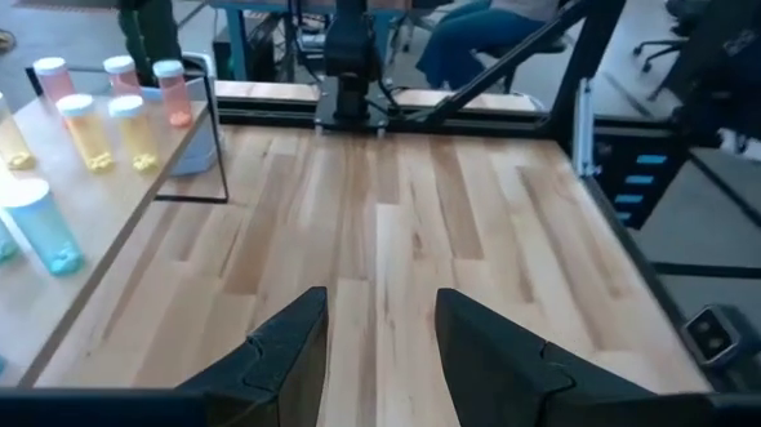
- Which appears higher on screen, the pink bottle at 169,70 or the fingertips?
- the pink bottle at 169,70
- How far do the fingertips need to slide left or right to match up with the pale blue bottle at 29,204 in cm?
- left: 20.0 centimeters
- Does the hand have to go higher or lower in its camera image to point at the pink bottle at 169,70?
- up
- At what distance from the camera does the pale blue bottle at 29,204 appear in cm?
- roughly 24.3 centimeters
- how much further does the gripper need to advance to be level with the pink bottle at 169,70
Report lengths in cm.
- roughly 32.6 centimeters
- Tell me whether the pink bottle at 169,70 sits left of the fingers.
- yes
